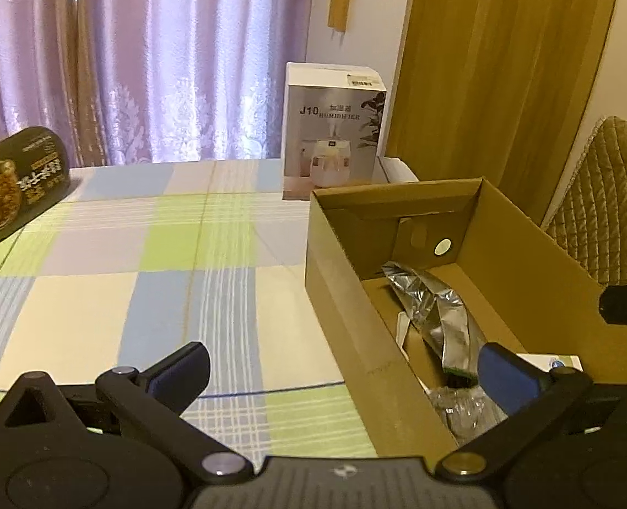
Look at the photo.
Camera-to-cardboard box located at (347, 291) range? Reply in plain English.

I'd say 0.322 m.

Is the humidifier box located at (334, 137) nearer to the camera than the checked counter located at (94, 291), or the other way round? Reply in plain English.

the checked counter

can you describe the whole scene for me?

a table covered in a pastel plaid cloth has an open brown box on the right with a silvery pouch and clear plastic inside. a printed box marked j10 stands further back, and a dark rounded package sits at the left edge. behind the table are light purple curtains and a wooden panel, with black gripper parts along the bottom of the view.

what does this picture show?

a robot gripper's view of a table with a checked cloth, holding an open cardboard box, a printed box and a dark food package.

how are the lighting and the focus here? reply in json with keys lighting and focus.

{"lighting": "indoor, with daylight coming through the curtains", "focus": "a bit soft, but objects are easy to make out"}

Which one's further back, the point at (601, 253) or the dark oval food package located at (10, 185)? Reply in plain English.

The point at (601, 253) lies farther out.

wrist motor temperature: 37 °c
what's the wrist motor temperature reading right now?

37 °c

